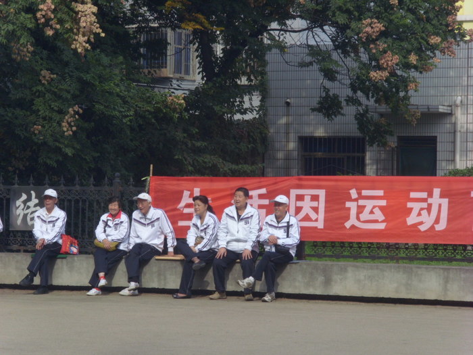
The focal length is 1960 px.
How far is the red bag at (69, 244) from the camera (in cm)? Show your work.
Edges: (68, 235), (68, 254)
True size ≈ 25.2 cm
Apparent size = 254 - 235 = 19 px
Depth = focal length * true size / apparent size = 1960 * 25.2 / 19 = 2599.6 cm
